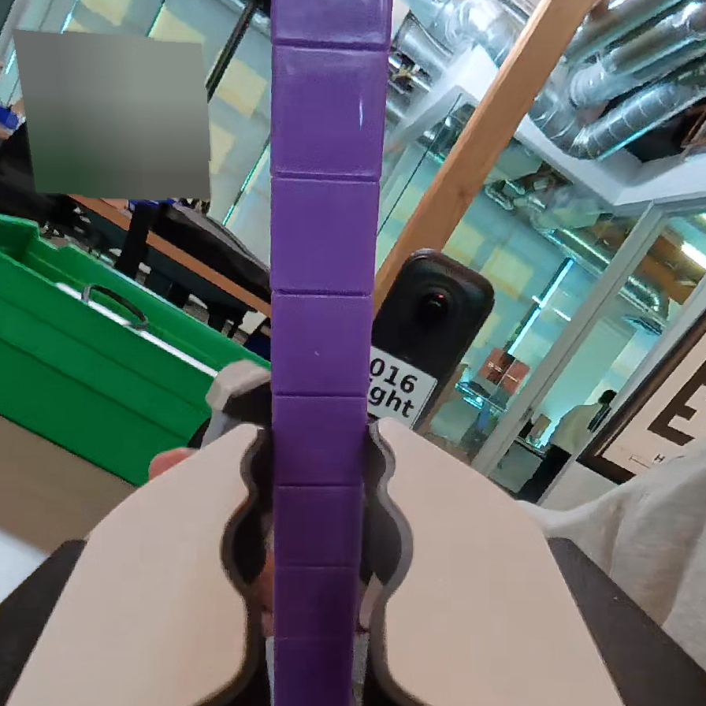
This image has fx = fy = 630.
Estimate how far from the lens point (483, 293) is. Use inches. ~11.5 inches.
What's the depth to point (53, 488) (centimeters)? ~37.9 centimeters.
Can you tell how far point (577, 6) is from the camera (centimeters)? ~301.4 centimeters.
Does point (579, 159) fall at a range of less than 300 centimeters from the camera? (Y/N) N.
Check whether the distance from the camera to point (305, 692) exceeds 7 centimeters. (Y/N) Y.
